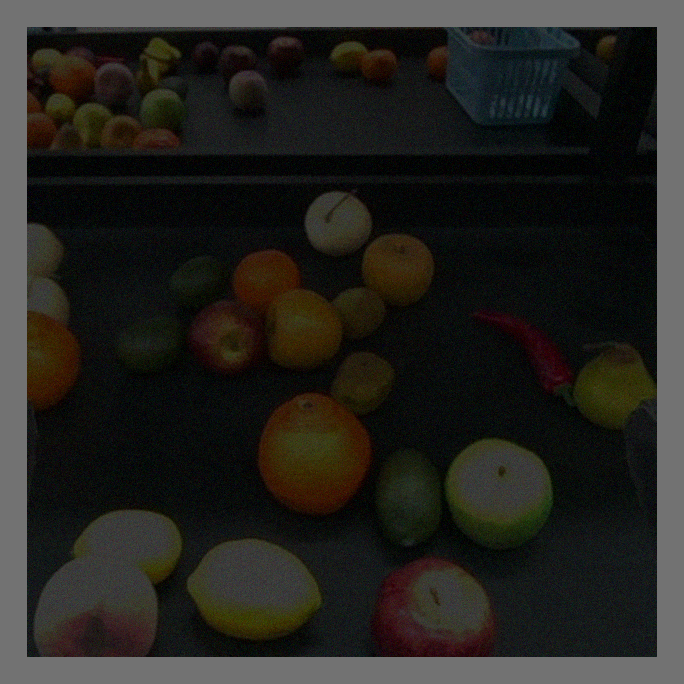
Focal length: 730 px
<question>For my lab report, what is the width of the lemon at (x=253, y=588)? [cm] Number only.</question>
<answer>8.1</answer>
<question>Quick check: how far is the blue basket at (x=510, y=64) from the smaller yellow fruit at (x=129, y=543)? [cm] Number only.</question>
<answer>118.4</answer>
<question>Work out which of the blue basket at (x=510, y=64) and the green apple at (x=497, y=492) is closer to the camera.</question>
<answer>green apple</answer>
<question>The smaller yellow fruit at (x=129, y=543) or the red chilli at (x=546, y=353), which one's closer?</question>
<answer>smaller yellow fruit</answer>
